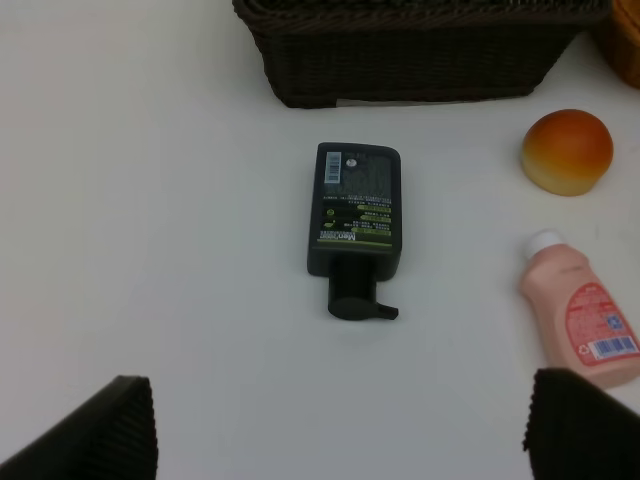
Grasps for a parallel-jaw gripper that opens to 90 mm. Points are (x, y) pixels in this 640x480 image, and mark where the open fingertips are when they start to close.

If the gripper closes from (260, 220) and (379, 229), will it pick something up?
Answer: No

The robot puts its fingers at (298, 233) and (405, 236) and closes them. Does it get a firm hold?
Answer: Yes

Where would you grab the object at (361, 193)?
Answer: [[294, 229], [410, 240]]

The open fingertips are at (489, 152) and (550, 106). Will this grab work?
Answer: No

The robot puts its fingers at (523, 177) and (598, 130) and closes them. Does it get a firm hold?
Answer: Yes

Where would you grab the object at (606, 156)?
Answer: [[513, 146], [618, 155]]

